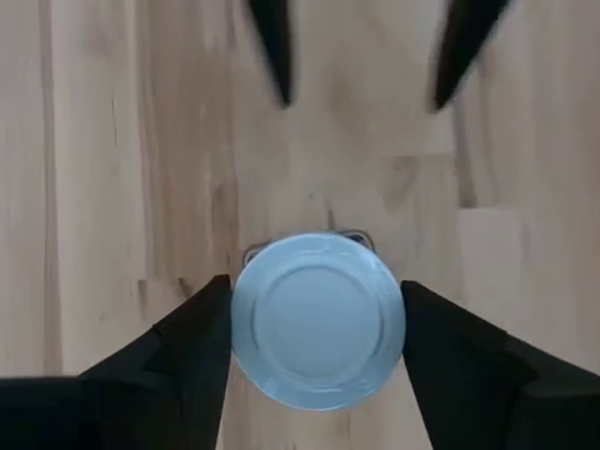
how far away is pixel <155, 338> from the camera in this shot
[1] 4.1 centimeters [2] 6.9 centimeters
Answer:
2
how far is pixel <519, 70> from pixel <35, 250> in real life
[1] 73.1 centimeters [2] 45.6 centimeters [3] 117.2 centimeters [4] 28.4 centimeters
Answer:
4
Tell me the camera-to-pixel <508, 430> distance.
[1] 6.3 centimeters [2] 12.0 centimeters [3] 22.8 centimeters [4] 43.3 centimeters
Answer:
1
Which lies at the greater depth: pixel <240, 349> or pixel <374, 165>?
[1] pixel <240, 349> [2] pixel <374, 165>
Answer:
2
